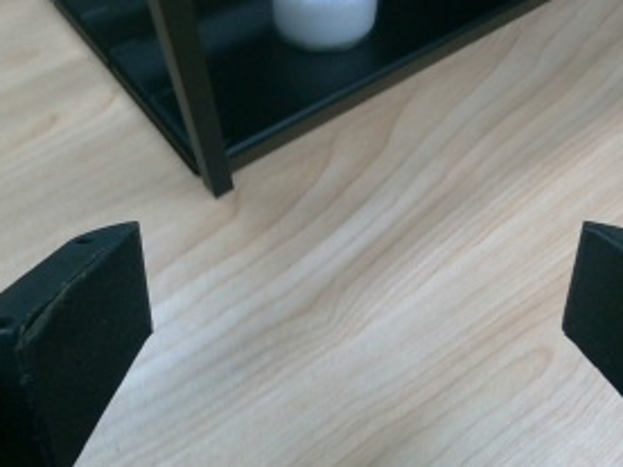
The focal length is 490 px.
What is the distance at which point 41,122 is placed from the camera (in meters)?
0.173

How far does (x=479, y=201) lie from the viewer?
15.2cm

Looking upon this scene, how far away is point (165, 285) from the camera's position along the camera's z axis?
13.5 cm

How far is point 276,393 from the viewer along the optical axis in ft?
0.386

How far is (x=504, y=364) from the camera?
0.122m

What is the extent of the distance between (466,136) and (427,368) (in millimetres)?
86

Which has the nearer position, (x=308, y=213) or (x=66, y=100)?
(x=308, y=213)

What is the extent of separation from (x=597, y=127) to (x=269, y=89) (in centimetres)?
11.7

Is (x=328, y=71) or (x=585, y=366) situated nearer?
(x=585, y=366)

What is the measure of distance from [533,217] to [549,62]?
3.21 inches

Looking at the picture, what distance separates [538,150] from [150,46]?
0.146m

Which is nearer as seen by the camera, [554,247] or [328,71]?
[554,247]

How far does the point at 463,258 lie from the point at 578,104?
86mm

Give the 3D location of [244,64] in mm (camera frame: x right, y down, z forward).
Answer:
(-25, -63, 184)

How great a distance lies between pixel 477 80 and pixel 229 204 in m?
0.107

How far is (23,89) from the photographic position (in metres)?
0.184

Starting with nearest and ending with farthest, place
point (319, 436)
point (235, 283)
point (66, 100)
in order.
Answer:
1. point (319, 436)
2. point (235, 283)
3. point (66, 100)

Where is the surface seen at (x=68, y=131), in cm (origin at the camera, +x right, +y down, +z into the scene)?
(-8.4, -3.5, 17.0)

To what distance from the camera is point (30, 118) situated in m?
0.174

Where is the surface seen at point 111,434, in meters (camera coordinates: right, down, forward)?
(-0.046, 0.046, 0.112)

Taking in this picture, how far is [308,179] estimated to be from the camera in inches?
6.20

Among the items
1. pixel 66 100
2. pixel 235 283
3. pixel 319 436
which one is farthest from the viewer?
pixel 66 100

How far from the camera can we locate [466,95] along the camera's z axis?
181 mm
